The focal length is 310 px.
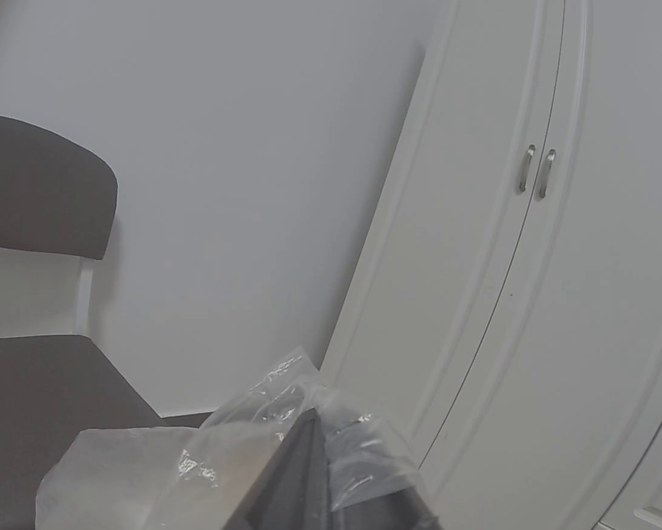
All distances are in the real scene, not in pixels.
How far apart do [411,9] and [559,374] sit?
127.9 centimetres

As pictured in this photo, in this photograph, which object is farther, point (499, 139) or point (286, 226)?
point (286, 226)

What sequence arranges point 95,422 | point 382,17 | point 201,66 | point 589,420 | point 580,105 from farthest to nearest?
point 382,17 > point 201,66 > point 580,105 > point 589,420 > point 95,422

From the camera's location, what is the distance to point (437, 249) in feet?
2.373

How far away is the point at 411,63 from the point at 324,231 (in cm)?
74.2

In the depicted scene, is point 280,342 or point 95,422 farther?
point 280,342

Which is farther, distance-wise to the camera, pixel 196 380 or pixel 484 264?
pixel 196 380

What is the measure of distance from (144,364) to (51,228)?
1.580 ft

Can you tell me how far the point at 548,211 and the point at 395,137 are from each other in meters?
0.711

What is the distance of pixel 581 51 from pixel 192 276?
1115 mm

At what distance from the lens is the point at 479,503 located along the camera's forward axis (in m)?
0.550

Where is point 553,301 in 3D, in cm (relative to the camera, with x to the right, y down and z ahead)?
(43.4, 7.5, 53.1)

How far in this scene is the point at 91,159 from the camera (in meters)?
0.465

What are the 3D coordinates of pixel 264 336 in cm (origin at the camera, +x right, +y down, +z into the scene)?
(-22.3, 23.9, 102.4)

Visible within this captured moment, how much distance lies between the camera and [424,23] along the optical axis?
1.026 metres

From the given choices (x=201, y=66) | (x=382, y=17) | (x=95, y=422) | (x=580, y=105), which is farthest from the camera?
(x=382, y=17)

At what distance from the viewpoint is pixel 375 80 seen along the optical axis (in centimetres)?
97.4

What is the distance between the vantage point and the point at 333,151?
0.963 metres

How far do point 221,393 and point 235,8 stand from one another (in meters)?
1.130

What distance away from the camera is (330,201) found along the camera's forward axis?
1.022 meters

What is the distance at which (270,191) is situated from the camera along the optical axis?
86.2cm

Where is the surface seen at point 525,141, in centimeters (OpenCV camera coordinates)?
(43.3, -27.1, 59.7)

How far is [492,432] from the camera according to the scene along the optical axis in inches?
22.44
